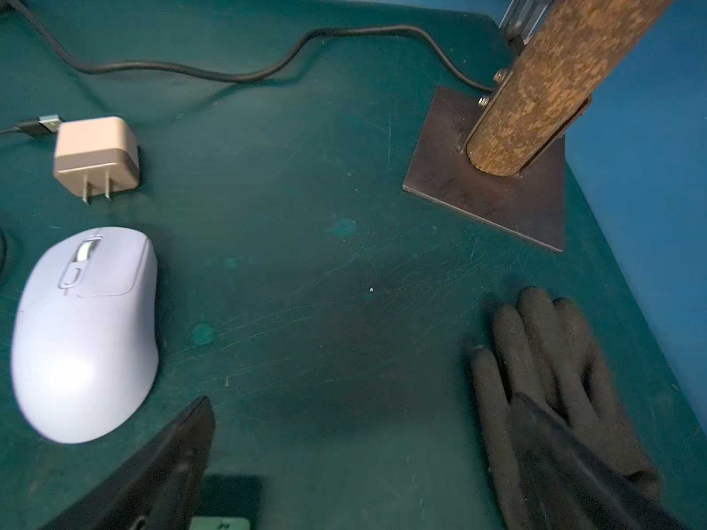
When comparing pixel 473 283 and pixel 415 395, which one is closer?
pixel 415 395

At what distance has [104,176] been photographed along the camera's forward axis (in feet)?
0.68

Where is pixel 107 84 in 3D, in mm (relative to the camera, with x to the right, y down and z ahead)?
(-222, -151, 260)

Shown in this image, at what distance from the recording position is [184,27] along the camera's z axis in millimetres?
306

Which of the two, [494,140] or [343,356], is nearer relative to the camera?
[343,356]

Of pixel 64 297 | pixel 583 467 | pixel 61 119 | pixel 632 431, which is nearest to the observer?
pixel 583 467

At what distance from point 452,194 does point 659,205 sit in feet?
0.57

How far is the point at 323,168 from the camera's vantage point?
0.856ft

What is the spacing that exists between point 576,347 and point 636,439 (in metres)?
0.06

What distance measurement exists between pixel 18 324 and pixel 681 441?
424mm

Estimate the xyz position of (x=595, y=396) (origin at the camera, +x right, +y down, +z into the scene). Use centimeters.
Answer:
(16.3, 8.2, 20.3)

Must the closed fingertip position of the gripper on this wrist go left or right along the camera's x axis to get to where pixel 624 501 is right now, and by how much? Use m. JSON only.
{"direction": "right", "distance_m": 0.047}

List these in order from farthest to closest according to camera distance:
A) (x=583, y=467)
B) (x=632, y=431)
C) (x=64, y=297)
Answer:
(x=632, y=431)
(x=64, y=297)
(x=583, y=467)

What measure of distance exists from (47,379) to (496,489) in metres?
0.24

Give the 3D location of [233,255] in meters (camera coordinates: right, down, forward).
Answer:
(-0.087, -0.007, 0.216)

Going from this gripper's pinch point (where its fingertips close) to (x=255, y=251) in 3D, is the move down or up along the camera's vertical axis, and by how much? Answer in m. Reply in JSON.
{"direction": "up", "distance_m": 0.057}

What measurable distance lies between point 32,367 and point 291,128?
0.759 ft

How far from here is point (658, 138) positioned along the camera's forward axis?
25.4cm

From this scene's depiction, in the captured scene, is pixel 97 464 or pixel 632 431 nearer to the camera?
pixel 97 464

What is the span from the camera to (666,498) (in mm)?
204

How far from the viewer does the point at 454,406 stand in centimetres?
19.9

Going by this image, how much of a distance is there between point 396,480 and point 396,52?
393 mm

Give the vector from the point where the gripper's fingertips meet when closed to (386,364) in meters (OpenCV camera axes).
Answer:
(0.022, 0.015, 0.106)

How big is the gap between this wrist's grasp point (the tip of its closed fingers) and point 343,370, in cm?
10.2

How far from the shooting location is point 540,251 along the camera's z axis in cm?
26.3

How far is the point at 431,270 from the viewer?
23.7 cm

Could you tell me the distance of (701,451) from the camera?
22.0 centimetres
